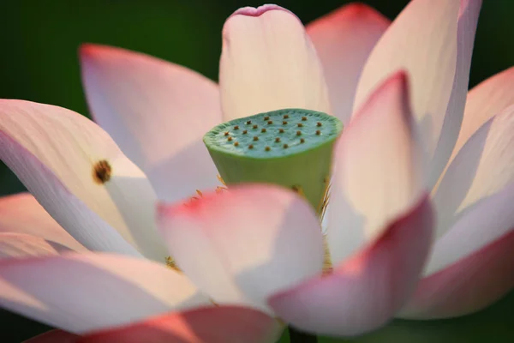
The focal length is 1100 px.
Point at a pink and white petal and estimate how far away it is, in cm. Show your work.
Pixel: (374, 169)
Endpoints: (342, 260), (403, 73)
Size in the image = √((403 − 342)² + (260 − 73)²) = 197 px
Actual size ≈ 5.2 cm
Distance = focal length × actual size ÷ size in the image = 1100 × 5.2 ÷ 197 = 29.0 cm
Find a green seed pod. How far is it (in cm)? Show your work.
Pixel: (277, 150)
Endpoints: (207, 148), (331, 152)
Size in the image = √((331 − 207)² + (152 − 148)²) = 124 px
Actual size ≈ 3.7 cm
Distance = focal length × actual size ÷ size in the image = 1100 × 3.7 ÷ 124 = 32.8 cm
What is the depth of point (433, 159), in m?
0.329
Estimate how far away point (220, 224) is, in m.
0.271
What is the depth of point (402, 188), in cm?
28.8
